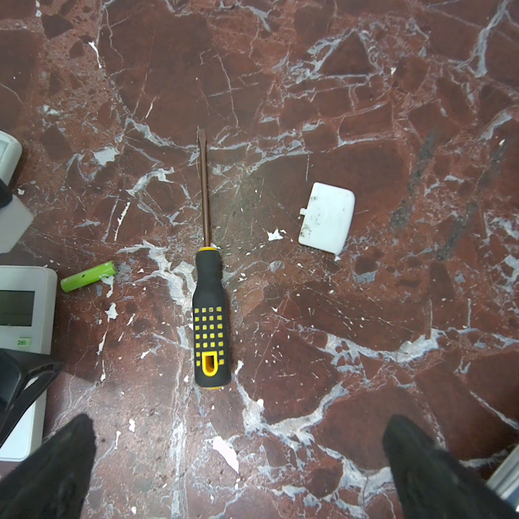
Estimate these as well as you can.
- If the marble drifted to the left in the image, would it gain clearance from the white remote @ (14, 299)?
a: yes
b: no
- b
- Looking at a see-through print of this image from behind, is the marble to the right or left of the white remote?
a: left
b: right
- a
